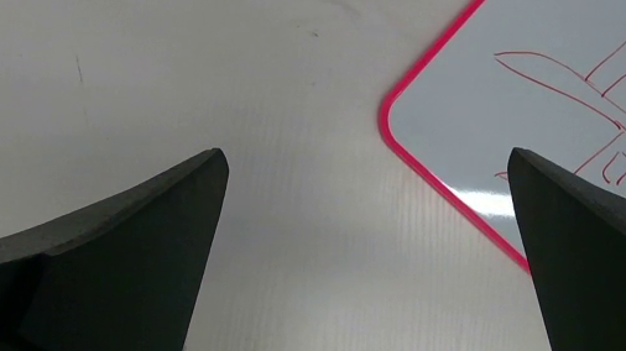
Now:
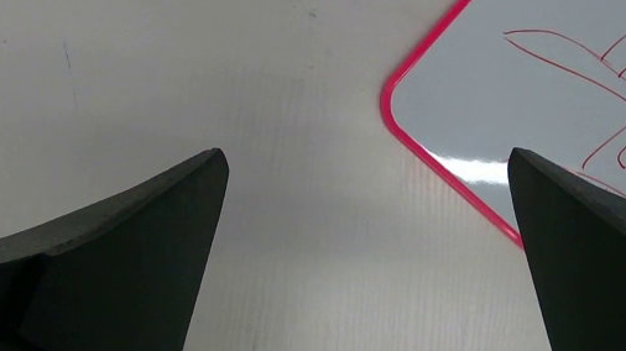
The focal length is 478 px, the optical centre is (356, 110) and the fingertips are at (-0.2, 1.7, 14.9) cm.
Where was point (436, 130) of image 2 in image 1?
[431, 143]
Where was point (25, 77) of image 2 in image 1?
[35, 93]
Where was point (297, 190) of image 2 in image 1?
[297, 203]
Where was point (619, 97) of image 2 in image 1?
[602, 115]
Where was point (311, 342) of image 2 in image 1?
out of view
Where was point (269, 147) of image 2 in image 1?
[270, 162]
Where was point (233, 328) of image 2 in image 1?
[232, 337]
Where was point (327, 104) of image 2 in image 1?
[327, 119]
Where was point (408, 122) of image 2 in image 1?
[405, 137]
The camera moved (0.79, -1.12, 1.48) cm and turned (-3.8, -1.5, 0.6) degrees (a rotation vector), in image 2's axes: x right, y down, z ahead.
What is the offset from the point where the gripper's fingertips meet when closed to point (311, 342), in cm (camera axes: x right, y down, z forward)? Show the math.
Match in image 1: out of view, so can't triangulate
Depth by eye ~ 29.1 cm
Right of the camera = (x - centre x) * depth / focal length = (311 - 356) * 29.1 / 478 = -2.7 cm
Down from the camera = (y - centre y) * depth / focal length = (342 - 110) * 29.1 / 478 = 14.1 cm
Offset = (right, down, depth) - fingertips = (-2.7, 14.1, 29.1) - (-0.2, 1.7, 14.9) = (-2.5, 12.4, 14.2) cm
If I closed now, would that point be between the fingertips? no
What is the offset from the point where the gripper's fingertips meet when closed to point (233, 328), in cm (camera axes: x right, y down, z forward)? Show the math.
Match in image 1: (232, 337)
Lens distortion: small
Without the rotation = (232, 337) rotated by (3.8, 1.5, -0.6) degrees = (251, 299)
Shift in y = 299 - 328 = -29 px
Pixels from centre = 299 - 110 = 189 px
Depth = (focal length * move down - pixels from centre * move ahead) / shift = (478 * (-1.12) - 189 * 1.48) / (-29) = (-535.36 - 279.72) / (-29) = -815.08 / (-29) = 28.1 cm
Right of the camera = (x - centre x) * depth / focal length = (233 - 356) * 28.1 / 478 = -7.2 cm
Down from the camera = (y - centre y) * depth / focal length = (328 - 110) * 28.1 / 478 = 12.8 cm
Offset = (right, down, depth) - fingertips = (-7.2, 12.8, 28.1) - (-0.2, 1.7, 14.9) = (-7.0, 11.1, 13.2) cm
If I closed now, would that point be between the fingertips? no
